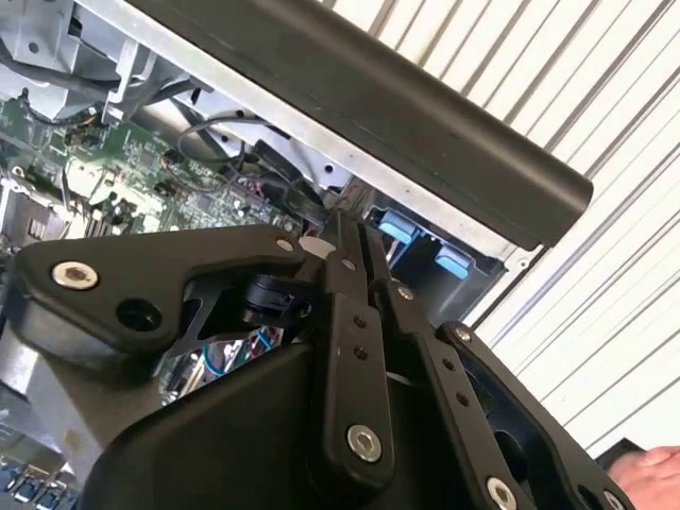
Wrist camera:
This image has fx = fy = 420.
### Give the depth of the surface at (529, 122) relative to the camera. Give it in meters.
0.31

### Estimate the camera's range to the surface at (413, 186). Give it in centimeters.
18

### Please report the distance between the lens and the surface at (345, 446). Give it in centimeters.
6

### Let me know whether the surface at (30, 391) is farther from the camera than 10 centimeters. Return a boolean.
false

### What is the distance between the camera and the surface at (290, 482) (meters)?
0.06

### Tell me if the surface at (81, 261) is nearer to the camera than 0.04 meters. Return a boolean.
false

